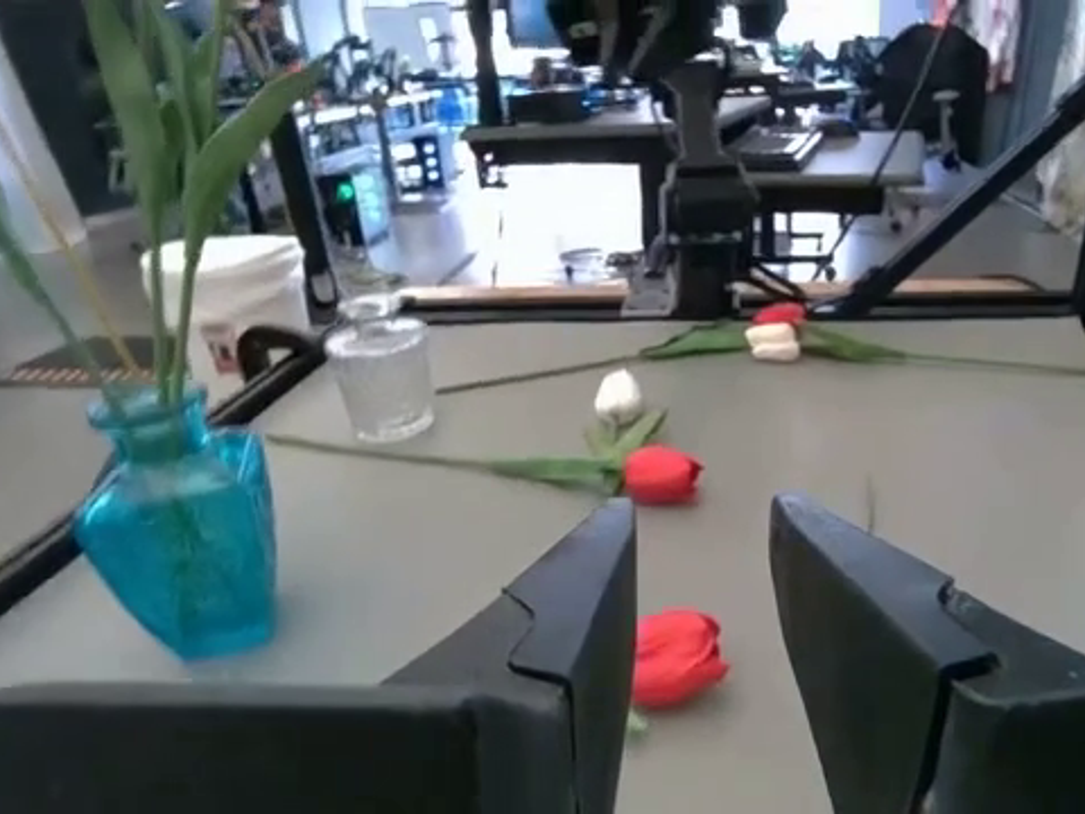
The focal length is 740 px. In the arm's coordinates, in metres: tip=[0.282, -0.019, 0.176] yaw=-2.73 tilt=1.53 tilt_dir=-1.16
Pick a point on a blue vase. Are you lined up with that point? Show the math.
Blue vase: pixel (177, 516)
Going straight down, the gripper lands: below the image
Error right in the image: about -0.206 m
Error up in the image: about 0.173 m
Image right, in the arm's axes = (cos(yaw), sin(yaw)) = (cos(-2.73), sin(-2.73)) = (-0.916, -0.400)
Image up, in the arm's axes = (-sin(yaw), cos(yaw)) = (0.400, -0.916)
Move = error right * image right + error up * image up = -0.206 * (-0.916, -0.400) + 0.173 * (0.400, -0.916) = (0.258, -0.076) m
Goal = tip + move = (0.282, -0.019) + (0.258, -0.076) = (0.540, -0.095) m
Distance to move = sqrt(0.258^2 + (-0.076)^2) = 0.269 m
Lined up (within 0.02 m)? 0.269 >= 0.02, so no
